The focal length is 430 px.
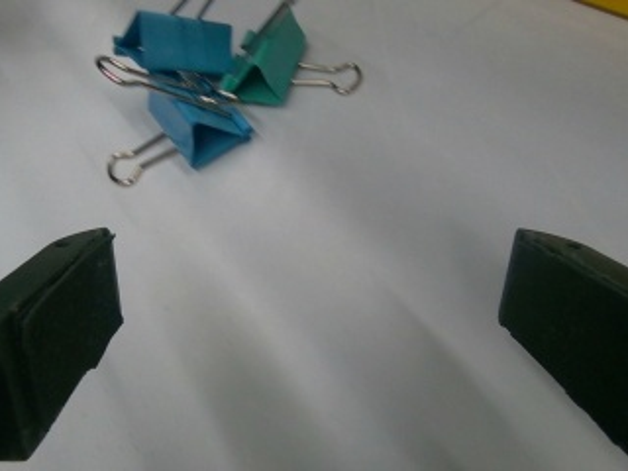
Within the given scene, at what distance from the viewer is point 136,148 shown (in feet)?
0.557

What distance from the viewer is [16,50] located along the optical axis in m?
0.215

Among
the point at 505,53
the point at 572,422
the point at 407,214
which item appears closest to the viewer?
the point at 572,422

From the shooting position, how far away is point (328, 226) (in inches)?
5.69

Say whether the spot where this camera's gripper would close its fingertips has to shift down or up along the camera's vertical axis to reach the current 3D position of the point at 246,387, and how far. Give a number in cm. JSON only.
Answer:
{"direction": "down", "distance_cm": 3.6}

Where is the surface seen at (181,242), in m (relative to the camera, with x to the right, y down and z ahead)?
(-0.046, 0.002, 0.144)

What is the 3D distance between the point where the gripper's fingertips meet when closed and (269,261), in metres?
0.029

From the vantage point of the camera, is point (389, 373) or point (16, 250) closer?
point (389, 373)

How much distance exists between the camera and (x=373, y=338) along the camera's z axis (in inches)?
4.88

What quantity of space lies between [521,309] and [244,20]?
7.43 inches

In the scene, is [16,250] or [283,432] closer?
[283,432]

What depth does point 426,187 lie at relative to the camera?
0.494ft

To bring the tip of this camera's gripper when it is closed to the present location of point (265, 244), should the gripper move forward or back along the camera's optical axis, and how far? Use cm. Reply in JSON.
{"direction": "forward", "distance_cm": 2.9}

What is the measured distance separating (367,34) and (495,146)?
8.2 centimetres

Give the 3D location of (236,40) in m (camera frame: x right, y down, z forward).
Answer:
(-0.038, -0.095, 0.203)

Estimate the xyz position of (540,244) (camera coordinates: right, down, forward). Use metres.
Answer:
(0.044, 0.002, 0.087)

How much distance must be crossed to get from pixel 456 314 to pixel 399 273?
0.020 m

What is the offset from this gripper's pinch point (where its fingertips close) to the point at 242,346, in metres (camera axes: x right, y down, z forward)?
(-0.019, 0.026, 0.011)

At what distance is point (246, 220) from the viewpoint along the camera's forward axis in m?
0.147

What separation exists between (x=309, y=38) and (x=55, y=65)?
0.129 metres

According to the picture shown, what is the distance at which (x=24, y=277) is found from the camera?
0.066m

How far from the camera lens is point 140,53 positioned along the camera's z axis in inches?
6.15

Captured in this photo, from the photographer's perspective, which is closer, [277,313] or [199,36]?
[277,313]

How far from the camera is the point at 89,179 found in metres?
0.162

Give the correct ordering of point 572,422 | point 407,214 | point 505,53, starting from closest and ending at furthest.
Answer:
point 572,422
point 407,214
point 505,53

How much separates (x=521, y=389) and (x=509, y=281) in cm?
3.8

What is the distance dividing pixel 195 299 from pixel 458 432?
8.2 centimetres
